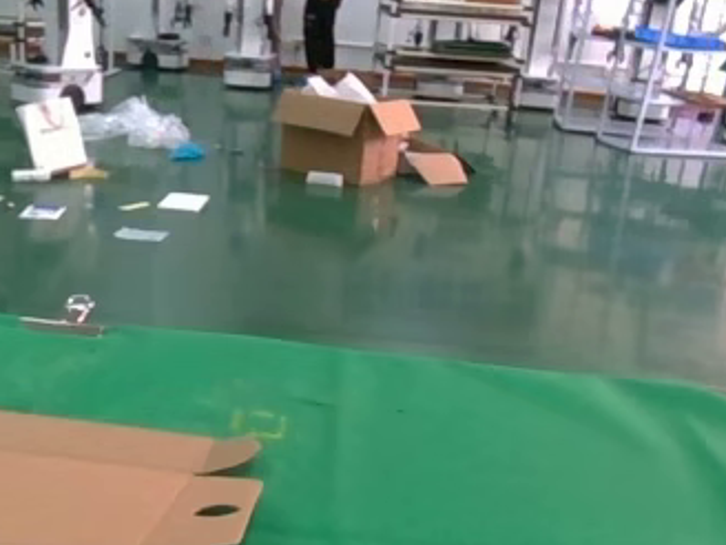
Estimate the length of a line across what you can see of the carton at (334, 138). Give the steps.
Actual span ≈ 56.5 cm
Endpoints: (282, 133), (399, 145)
Span in the image = √((399 − 282)² + (145 − 133)²) = 118 px
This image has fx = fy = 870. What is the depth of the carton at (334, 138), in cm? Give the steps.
Depth = focal length × actual span / span in the image = 870 × 56.5 / 118 = 416.6 cm
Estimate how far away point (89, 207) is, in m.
3.587
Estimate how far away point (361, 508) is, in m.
0.536
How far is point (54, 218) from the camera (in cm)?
341.3
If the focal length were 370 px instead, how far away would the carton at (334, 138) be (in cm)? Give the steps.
Depth = focal length × actual span / span in the image = 370 × 56.5 / 118 = 177.2 cm
